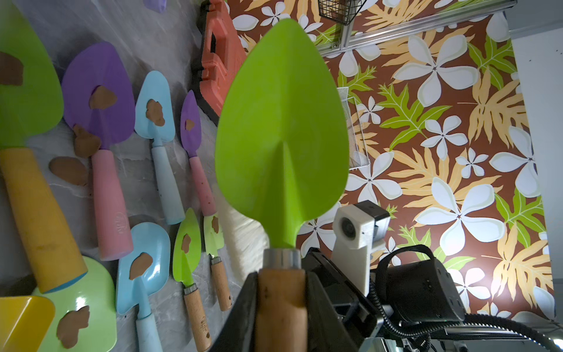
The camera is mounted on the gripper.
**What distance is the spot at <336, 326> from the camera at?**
Roughly 6.4 cm

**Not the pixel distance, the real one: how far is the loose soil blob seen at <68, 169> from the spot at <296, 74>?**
Roughly 22.4 cm

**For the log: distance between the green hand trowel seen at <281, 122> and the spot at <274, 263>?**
Roughly 6.3 cm

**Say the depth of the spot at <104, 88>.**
Roughly 21.7 cm

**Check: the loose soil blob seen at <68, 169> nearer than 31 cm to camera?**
Yes

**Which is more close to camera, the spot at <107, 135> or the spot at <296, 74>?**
The spot at <296, 74>

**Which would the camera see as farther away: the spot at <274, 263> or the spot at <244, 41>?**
The spot at <244, 41>

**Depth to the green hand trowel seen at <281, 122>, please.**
Roughly 10.2 cm

